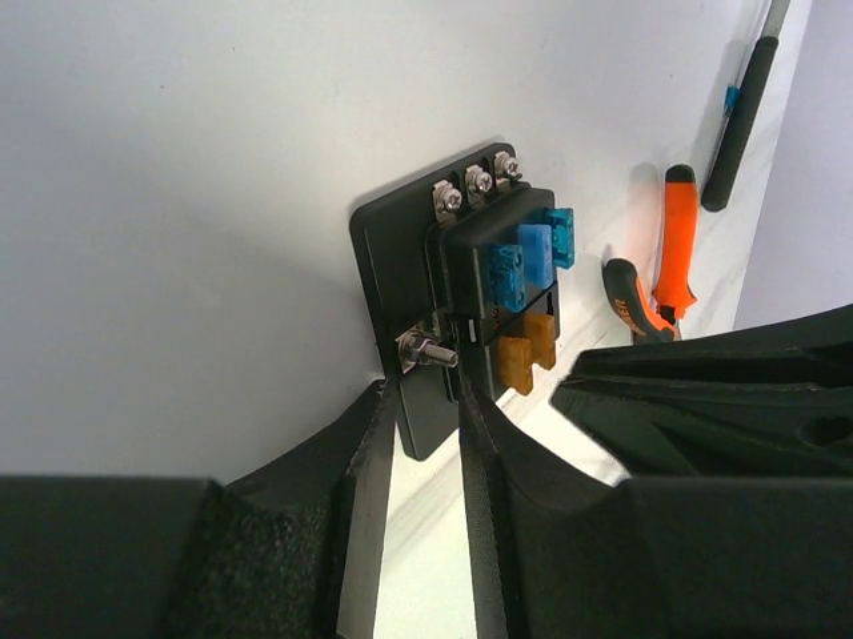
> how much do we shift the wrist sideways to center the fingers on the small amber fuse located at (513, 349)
3.2 cm right
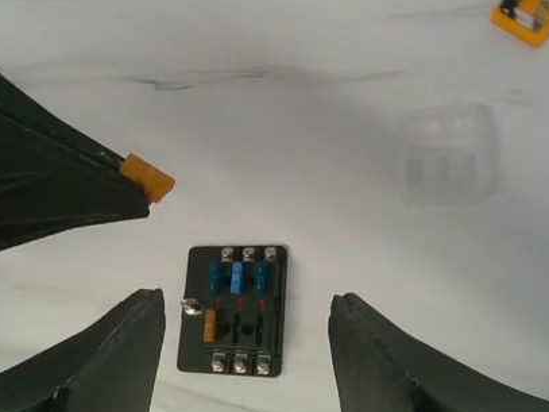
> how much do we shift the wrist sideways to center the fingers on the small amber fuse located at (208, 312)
2.4 cm left
